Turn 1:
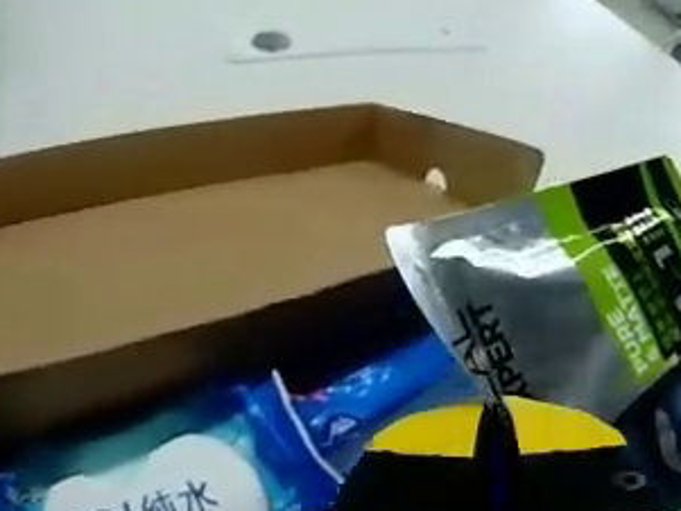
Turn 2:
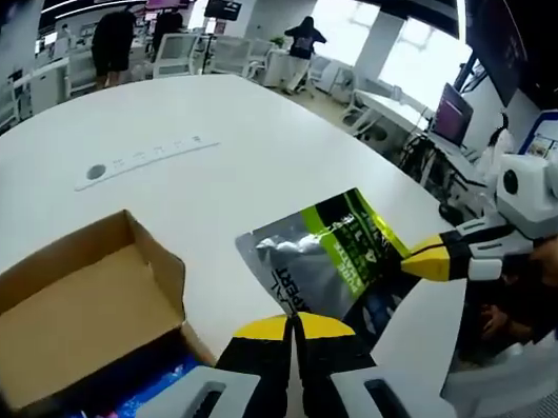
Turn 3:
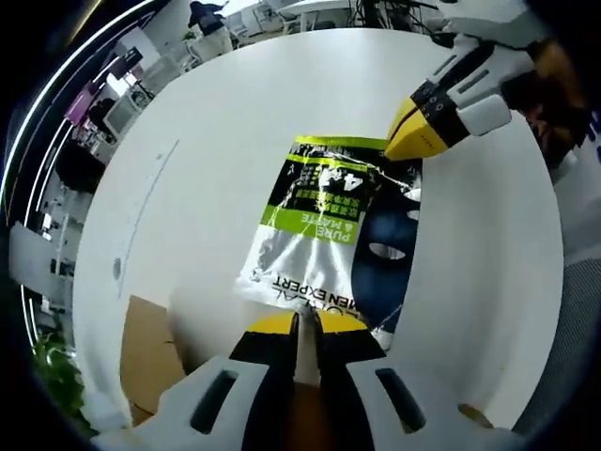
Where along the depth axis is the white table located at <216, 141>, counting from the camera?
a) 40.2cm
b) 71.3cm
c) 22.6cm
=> c) 22.6cm
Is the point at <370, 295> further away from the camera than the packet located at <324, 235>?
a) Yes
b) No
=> b) No
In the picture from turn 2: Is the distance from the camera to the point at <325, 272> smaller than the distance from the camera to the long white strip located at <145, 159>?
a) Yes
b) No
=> a) Yes
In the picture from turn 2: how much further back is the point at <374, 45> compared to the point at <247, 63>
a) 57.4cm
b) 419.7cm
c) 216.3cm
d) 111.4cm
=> d) 111.4cm
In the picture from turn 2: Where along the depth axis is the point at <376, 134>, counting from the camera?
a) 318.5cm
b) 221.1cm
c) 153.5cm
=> b) 221.1cm
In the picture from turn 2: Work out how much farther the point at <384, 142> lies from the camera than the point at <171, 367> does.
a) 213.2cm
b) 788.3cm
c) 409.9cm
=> a) 213.2cm
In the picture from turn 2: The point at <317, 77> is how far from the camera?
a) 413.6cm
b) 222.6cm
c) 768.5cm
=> a) 413.6cm
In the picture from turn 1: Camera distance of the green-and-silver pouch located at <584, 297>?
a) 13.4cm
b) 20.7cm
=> a) 13.4cm
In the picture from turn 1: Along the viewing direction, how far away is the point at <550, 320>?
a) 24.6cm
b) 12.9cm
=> b) 12.9cm
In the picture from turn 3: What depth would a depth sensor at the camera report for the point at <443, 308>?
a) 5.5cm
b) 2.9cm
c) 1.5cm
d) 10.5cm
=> d) 10.5cm
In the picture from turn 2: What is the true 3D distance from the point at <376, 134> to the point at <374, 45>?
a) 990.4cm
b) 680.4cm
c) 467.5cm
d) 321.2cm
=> d) 321.2cm
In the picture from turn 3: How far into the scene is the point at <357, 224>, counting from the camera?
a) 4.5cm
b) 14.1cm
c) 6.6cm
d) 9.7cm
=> b) 14.1cm
